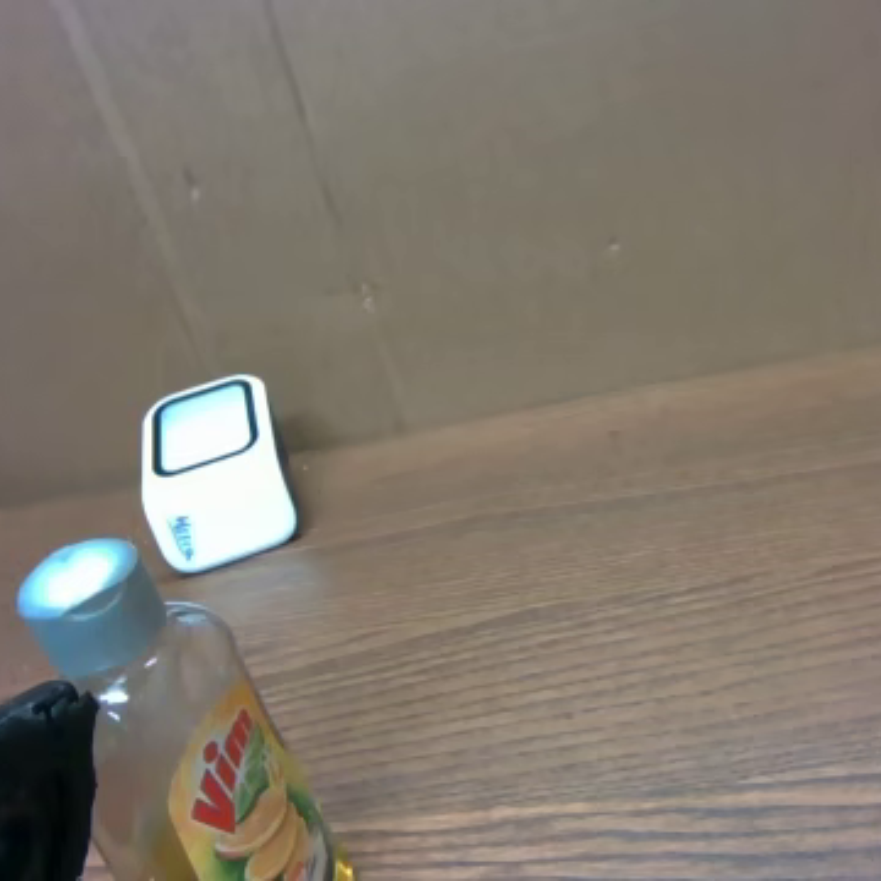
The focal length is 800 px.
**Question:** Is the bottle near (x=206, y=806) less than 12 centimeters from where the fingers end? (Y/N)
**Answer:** N.

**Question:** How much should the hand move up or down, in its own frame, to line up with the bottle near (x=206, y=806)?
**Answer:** Down by 11.5 centimeters.

